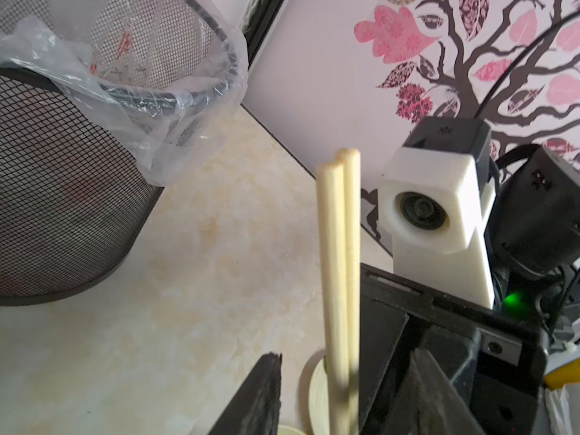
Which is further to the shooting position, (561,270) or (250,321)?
(250,321)

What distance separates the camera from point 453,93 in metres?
0.62

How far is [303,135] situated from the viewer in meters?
0.84

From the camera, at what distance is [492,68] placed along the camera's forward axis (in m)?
0.57

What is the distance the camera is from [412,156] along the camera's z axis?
112 millimetres

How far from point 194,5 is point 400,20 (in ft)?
1.61

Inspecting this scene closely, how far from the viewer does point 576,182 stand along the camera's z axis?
143 mm

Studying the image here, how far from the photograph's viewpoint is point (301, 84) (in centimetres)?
79.3

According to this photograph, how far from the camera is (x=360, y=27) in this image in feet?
2.19

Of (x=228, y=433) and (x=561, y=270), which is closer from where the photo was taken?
(x=228, y=433)

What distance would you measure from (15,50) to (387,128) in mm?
683

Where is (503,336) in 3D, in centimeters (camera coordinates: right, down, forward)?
(9.5, 4.9, 12.9)

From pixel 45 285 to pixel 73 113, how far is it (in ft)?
0.66

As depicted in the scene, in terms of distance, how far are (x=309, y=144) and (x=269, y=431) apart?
2.608 ft

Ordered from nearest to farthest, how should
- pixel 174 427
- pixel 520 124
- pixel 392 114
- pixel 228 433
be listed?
1. pixel 228 433
2. pixel 174 427
3. pixel 520 124
4. pixel 392 114

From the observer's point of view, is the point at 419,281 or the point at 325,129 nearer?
the point at 419,281

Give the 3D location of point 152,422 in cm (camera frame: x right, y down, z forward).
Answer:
(-13.0, 18.6, 35.2)

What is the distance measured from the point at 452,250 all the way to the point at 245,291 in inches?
16.17

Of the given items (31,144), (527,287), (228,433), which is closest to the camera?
(228,433)

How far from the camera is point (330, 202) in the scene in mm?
64

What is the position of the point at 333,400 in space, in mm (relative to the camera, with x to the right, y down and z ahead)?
(13, 47, 90)

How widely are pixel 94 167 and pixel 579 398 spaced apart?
982 millimetres

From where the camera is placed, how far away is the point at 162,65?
362mm
